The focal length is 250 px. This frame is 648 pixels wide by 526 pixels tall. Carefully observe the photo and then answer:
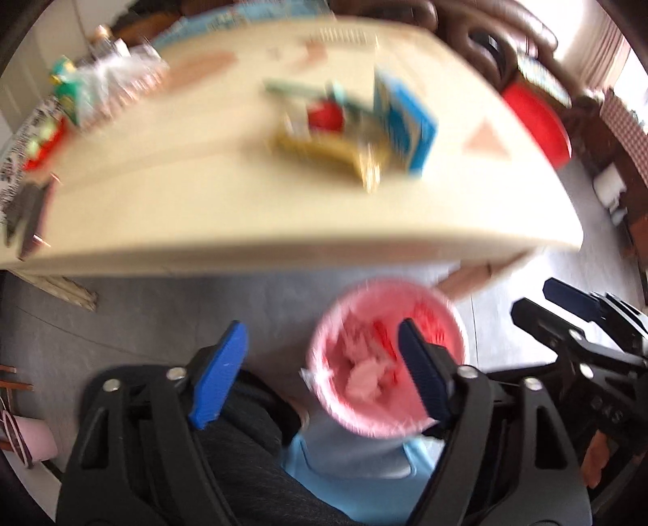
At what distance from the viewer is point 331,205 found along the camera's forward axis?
220mm

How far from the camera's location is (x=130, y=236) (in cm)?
20.3

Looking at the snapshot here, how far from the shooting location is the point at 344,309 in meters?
0.412

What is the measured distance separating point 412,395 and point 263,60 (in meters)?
0.718

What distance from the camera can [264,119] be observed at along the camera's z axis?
0.269 metres

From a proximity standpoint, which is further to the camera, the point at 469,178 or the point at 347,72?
the point at 347,72

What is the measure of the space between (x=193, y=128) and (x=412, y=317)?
20.11 inches

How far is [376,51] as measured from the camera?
391 mm

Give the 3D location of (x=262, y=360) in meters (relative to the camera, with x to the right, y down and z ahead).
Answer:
(-0.161, 0.259, 0.599)

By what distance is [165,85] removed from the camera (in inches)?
13.22

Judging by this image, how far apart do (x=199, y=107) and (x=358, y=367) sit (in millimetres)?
550

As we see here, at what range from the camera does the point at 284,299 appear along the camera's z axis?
66.7 cm

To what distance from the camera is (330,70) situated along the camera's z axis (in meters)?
0.332

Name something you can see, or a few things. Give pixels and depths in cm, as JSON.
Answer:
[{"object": "pink-lined bin", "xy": [387, 360], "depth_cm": 49.2}, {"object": "desk", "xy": [243, 219], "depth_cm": 21.2}]

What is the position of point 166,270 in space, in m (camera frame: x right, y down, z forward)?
(-0.182, 0.012, 0.245)

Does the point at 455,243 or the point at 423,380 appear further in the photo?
the point at 455,243

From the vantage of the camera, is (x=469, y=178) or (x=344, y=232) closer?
(x=344, y=232)

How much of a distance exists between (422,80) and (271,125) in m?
0.301
